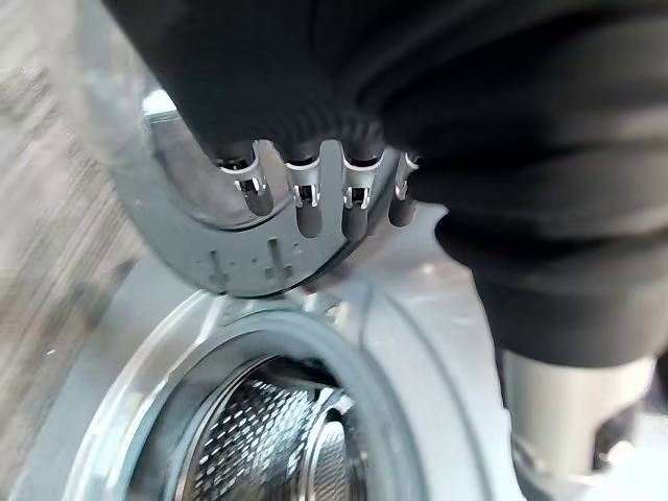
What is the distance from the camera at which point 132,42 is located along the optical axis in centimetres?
6.3

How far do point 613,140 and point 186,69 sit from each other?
0.077m

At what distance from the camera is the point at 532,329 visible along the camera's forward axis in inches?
2.63

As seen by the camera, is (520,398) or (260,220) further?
(260,220)

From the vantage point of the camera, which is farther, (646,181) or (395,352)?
(395,352)

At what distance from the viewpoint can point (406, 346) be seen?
9.35 inches

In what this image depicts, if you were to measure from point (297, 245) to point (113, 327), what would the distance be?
355mm

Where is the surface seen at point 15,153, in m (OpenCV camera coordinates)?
(-0.467, -0.164, 0.458)

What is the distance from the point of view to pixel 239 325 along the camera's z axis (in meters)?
0.356

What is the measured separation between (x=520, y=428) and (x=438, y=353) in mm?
143

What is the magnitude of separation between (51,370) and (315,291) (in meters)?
0.473

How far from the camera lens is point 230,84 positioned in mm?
69

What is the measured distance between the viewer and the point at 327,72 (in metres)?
0.062

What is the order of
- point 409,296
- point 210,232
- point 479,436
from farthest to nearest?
point 210,232 → point 409,296 → point 479,436

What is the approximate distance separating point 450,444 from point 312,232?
0.497ft

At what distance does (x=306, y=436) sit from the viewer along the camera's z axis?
700 millimetres

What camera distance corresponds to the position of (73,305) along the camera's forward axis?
51.9cm

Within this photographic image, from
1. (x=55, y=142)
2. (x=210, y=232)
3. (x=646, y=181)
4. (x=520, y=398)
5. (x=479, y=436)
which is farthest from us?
(x=55, y=142)

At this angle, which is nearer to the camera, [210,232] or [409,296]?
[409,296]

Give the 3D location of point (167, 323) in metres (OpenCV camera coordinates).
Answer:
(-0.220, 0.068, 0.409)

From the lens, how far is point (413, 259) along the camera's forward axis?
0.265m

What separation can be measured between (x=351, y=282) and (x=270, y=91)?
0.757 feet

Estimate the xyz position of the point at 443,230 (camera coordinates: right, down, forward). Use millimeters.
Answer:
(24, -9, 79)
